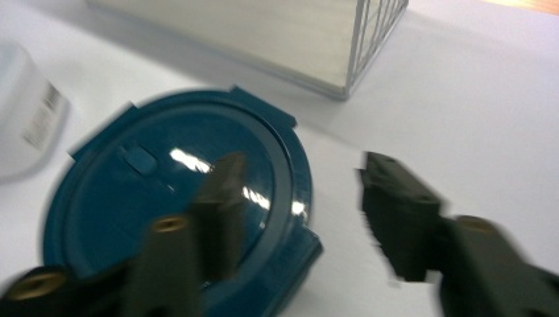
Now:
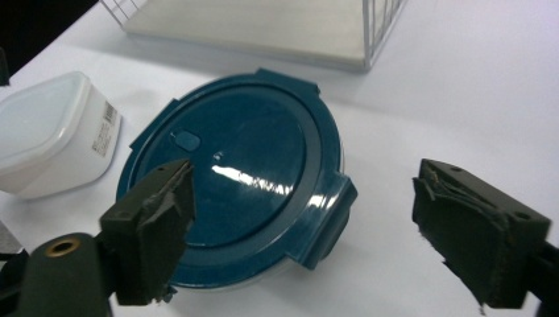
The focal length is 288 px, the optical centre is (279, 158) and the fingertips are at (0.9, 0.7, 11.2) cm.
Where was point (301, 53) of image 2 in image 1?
[279, 67]
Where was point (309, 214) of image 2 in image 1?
[270, 273]
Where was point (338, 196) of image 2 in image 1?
[303, 255]
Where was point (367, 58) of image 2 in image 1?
[347, 87]
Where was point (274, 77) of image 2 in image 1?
[250, 100]
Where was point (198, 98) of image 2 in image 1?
[160, 108]
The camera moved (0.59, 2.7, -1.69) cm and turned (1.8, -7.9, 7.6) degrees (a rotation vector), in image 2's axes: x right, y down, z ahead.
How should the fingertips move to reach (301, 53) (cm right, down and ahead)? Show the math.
Match in image 1: (279, 67)
Lens distortion: small
With the camera's turn undone = (279, 67) rotated by (-1.8, 7.9, -7.6) degrees = (307, 74)
Disparity in y = 74 − 53 = 21 px
Pixels from centre = 74 − 158 = -84 px
Depth = (focal length × move down − pixels from centre × move ahead) / disparity = (288 × 2.7 − (-84) × (-1.69)) / 21 = (777.6 − 141.96) / 21 = 635.64 / 21 = 30.3 cm
Right of the camera = (x − centre x) × depth / focal length = (301 − 279) × 30.3 / 288 = 2.3 cm
Down from the camera = (y − centre y) × depth / focal length = (53 − 158) × 30.3 / 288 = -11.0 cm
From the fingertips = (right, down, depth) − fingertips = (2.3, -11.0, 30.3) − (0.9, 0.7, 11.2) = (1.4, -11.7, 19.1) cm
Between the fingers? no
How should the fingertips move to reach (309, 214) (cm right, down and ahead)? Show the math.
Match in image 1: (270, 273)
Lens distortion: small
With the camera's turn undone = (270, 273) rotated by (-1.8, 7.9, -7.6) degrees = (326, 282)
Disparity in y = 282 − 214 = 68 px
Pixels from centre = 282 − 158 = 124 px
Depth = (focal length × move down − pixels from centre × move ahead) / disparity = (288 × 2.7 − 124 × (-1.69)) / 68 = (777.6 − (-209.56)) / 68 = 987.16 / 68 = 14.5 cm
Right of the camera = (x − centre x) × depth / focal length = (309 − 279) × 14.5 / 288 = 1.5 cm
Down from the camera = (y − centre y) × depth / focal length = (214 − 158) × 14.5 / 288 = 2.8 cm
From the fingertips = (right, down, depth) − fingertips = (1.5, 2.8, 14.5) − (0.9, 0.7, 11.2) = (0.6, 2.1, 3.3) cm
Between the fingers? no
